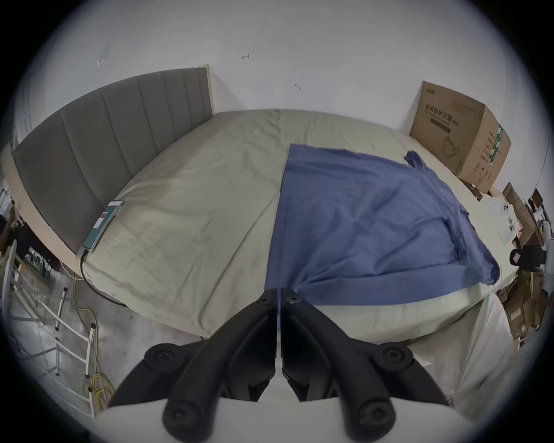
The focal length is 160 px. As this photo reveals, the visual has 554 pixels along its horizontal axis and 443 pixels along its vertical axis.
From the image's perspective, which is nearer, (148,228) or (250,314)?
(250,314)

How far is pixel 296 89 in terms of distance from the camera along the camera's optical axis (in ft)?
2.730

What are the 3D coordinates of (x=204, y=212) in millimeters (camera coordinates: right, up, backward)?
(-138, 19, -290)

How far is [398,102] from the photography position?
751mm

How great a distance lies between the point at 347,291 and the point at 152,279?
28.1 cm

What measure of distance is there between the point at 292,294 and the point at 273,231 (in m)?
0.169

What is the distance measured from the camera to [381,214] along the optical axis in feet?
0.959

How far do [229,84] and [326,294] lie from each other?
124.4cm

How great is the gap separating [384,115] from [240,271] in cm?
134.5

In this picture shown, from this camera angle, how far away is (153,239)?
9.50 inches

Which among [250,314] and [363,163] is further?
[363,163]

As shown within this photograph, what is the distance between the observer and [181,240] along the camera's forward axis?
0.801 feet

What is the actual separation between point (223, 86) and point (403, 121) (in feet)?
4.382

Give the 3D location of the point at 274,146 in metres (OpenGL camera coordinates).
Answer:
(-0.009, 0.239, -0.482)

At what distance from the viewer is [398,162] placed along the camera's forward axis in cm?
46.5

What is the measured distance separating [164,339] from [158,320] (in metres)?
0.027

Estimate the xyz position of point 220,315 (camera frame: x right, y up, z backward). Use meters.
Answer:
(-0.070, -0.114, -0.173)

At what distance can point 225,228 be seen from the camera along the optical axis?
0.866 ft

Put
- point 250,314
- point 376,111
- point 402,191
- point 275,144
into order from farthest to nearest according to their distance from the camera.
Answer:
point 376,111 → point 275,144 → point 402,191 → point 250,314

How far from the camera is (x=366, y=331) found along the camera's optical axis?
0.161 metres

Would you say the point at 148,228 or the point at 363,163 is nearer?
the point at 148,228

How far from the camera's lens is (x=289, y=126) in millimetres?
632

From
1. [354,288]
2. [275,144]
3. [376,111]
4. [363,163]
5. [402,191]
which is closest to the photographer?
[354,288]
